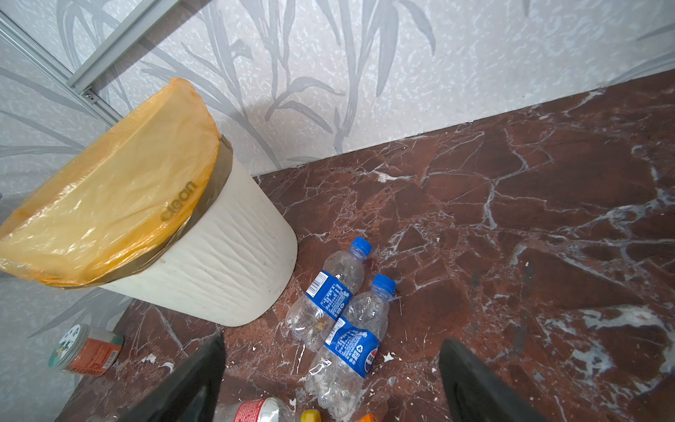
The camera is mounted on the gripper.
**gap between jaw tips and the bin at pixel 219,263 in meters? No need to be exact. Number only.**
0.26

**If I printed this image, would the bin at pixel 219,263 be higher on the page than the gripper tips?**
yes

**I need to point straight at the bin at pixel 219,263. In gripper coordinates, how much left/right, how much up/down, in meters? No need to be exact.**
left: 0.14 / down: 0.11

